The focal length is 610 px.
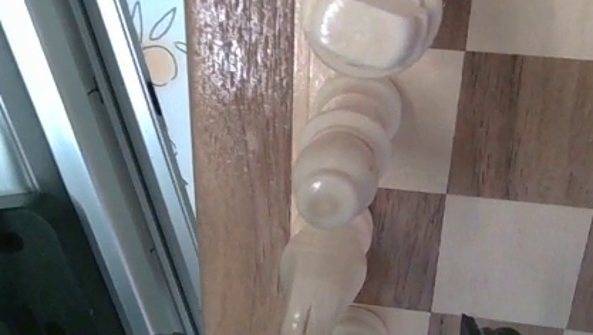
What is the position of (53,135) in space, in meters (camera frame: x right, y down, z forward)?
(-0.065, -0.009, 0.167)

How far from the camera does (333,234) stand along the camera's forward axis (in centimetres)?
11.7

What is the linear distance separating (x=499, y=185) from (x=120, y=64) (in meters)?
0.112

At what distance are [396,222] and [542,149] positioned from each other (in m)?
0.034

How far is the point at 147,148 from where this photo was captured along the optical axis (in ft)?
0.613

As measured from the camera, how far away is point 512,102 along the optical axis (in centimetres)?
11.6

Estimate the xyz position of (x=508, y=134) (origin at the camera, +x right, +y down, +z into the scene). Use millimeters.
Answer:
(42, -7, 119)

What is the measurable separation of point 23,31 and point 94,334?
89 millimetres

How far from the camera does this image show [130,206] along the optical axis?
185mm

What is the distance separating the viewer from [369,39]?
6.2 centimetres

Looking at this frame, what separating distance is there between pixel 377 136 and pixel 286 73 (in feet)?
0.109

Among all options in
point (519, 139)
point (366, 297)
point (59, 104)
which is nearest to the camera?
point (519, 139)

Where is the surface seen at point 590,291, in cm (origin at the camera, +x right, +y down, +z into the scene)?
(6.4, 2.7, 13.0)

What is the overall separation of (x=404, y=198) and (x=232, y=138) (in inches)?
1.54

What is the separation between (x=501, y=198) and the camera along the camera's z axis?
0.125 m

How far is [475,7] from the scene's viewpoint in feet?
0.362

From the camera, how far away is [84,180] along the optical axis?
0.172 meters

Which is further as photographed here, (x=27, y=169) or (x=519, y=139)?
(x=27, y=169)

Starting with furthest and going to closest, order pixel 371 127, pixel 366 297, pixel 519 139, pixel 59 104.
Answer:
pixel 59 104, pixel 366 297, pixel 519 139, pixel 371 127

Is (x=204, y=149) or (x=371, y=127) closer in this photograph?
(x=371, y=127)

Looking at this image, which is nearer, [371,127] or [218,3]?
[371,127]

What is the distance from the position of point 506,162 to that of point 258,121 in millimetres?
52

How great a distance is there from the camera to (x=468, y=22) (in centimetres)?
11.2
